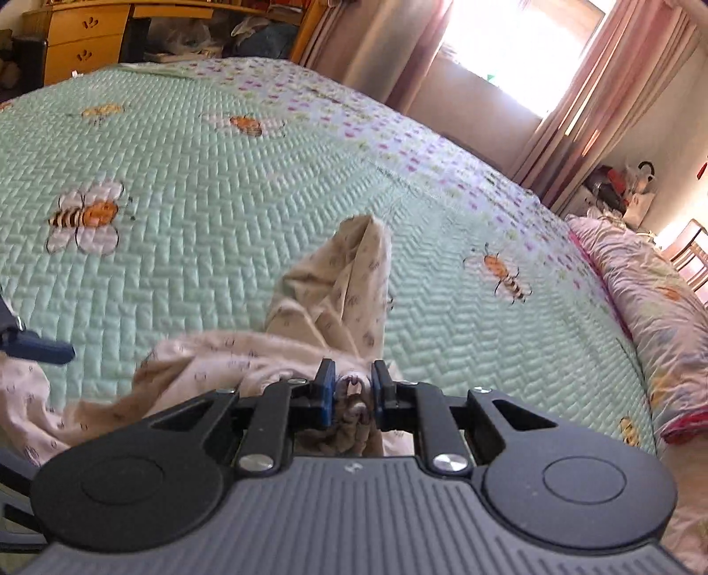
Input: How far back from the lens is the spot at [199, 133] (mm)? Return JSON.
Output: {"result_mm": 491}
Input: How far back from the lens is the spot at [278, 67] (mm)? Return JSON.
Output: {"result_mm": 1127}
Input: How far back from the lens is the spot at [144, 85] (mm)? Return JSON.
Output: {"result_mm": 578}
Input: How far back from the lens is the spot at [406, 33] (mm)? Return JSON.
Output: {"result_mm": 1639}
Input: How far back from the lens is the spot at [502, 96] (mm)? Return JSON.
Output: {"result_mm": 1781}
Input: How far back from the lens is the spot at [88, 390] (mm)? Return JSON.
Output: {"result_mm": 177}
